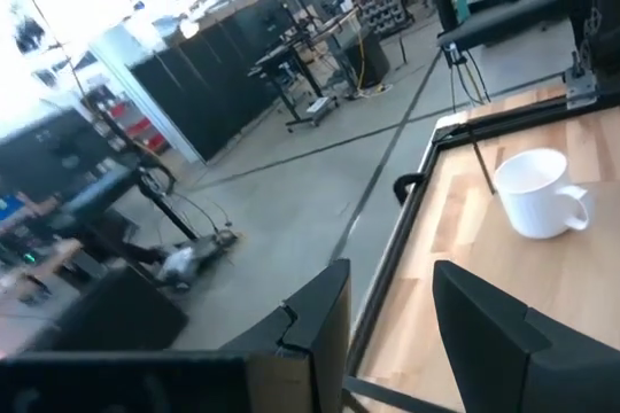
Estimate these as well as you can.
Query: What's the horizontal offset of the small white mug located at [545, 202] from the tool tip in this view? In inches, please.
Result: 8.1 inches to the right or so.
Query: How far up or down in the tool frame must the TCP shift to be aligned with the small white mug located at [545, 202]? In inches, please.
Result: Go 3.3 inches down.
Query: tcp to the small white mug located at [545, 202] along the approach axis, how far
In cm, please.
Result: 31.3 centimeters in the pointing direction.
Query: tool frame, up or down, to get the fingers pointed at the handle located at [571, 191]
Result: Go down.
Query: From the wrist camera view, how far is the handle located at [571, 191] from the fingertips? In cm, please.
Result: About 38.9 centimeters from the handle located at [571, 191].
